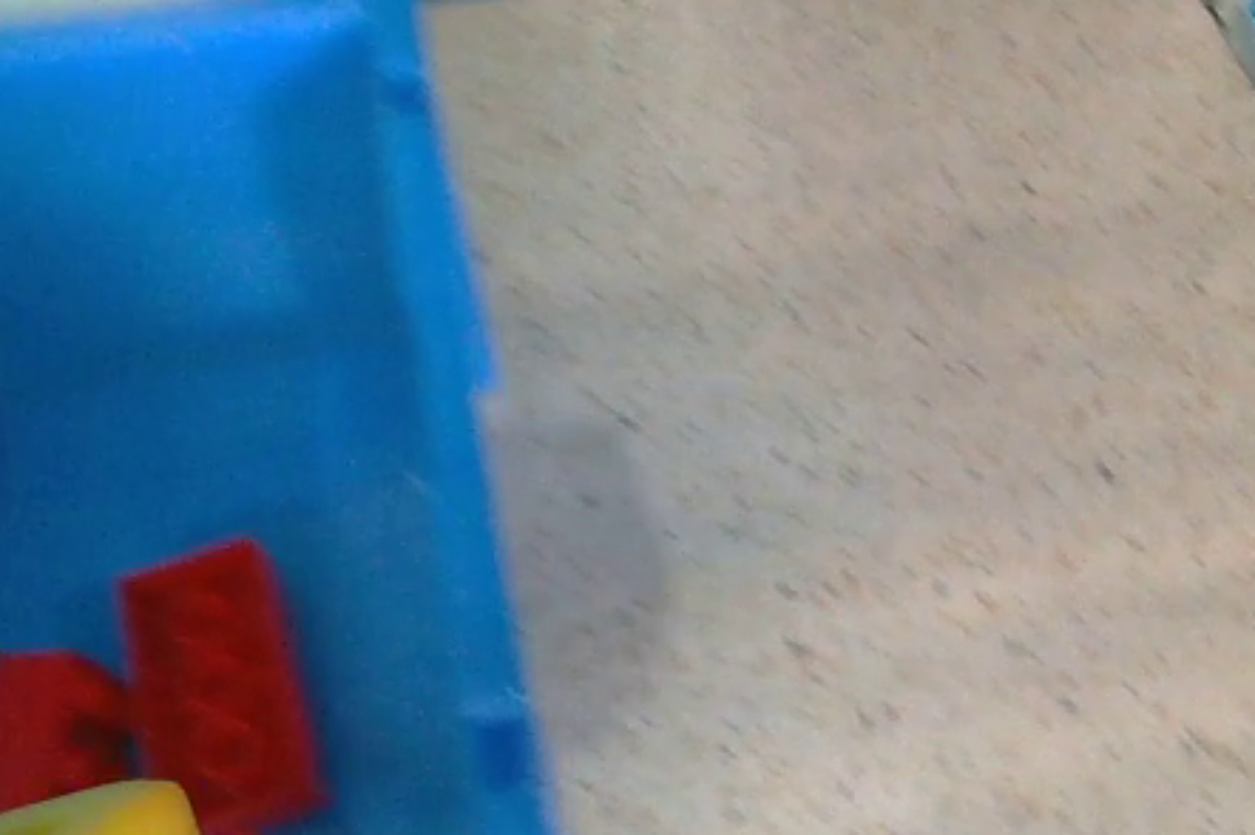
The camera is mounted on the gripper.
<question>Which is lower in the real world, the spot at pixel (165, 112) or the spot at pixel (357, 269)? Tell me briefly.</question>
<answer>It's the spot at pixel (357, 269).</answer>
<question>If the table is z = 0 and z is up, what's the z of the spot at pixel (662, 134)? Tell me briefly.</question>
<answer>It's 0.0 in up.</answer>
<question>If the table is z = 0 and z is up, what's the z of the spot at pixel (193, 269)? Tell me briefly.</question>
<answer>Its height is 1.4 in.</answer>
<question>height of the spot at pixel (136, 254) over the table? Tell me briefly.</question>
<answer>Its height is 1.7 in.</answer>
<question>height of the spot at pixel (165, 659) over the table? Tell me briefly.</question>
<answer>Its height is 0.9 in.</answer>
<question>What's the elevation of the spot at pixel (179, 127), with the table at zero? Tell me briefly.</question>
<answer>Its height is 3.2 in.</answer>
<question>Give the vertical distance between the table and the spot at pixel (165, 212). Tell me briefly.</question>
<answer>It's 2.2 in up.</answer>
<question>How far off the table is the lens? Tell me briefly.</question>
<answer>The camera is at 10.8 in.</answer>
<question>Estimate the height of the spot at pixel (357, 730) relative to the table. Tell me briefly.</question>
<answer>Its height is 0.0 in.</answer>
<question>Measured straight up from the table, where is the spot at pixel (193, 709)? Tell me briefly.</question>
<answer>It's 0.9 in up.</answer>
